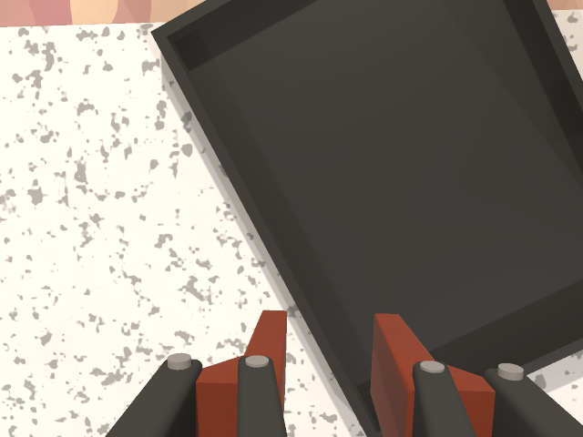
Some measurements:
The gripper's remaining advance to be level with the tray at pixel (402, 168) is 5 inches.
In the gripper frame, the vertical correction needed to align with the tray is 2 inches up.
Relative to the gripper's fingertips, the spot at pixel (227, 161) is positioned 2 inches left, 2 inches up and 4 inches forward.
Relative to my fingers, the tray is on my right.
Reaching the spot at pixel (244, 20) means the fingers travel 1 inch left, 5 inches up and 5 inches forward.
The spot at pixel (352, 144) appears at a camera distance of 10 inches.
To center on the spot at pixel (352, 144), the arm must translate right.
